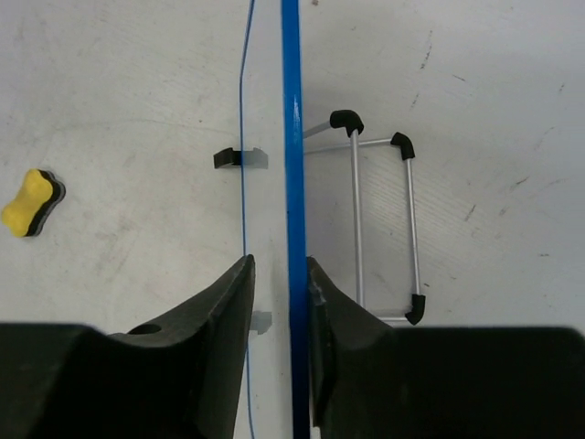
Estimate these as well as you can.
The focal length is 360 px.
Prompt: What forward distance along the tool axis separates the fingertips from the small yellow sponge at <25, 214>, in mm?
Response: 160

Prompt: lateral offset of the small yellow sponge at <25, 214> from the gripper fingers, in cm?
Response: 27.6 left

